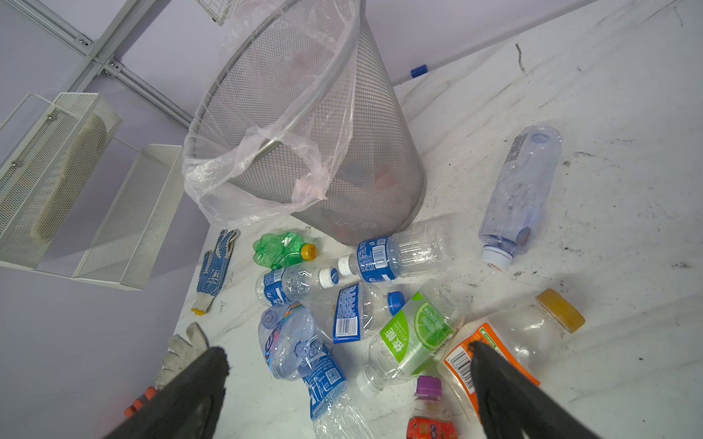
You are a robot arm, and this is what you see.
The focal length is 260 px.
Q1. The spot at (619, 369) or the spot at (549, 223): which one is nearer the camera? Tell me briefly.
A1. The spot at (619, 369) is nearer the lens.

Q2. What depth would a depth sensor at the camera report for the spot at (533, 93)? Tell me briefly.
A2. About 0.409 m from the camera.

Q3. Please determine how far apart the spot at (214, 108) and the spot at (452, 393) are. Tell me briefly.
A3. About 0.472 m, straight-line.

Q4. i need the depth for the spot at (214, 108)
Tell me briefly.
A4. The camera is 0.359 m from the spot at (214, 108).

Q5. Compare the depth of the spot at (538, 59) and the spot at (530, 231); which is closer to the camera? Tell me briefly.
A5. The closer one is the spot at (530, 231).

Q6. Next, the distance between the spot at (530, 231) and the spot at (549, 223). Tell me briefly.
A6. ~0.040 m

Q7. the spot at (452, 393) further than 0.56 m from cam
(Y/N)
A7. N

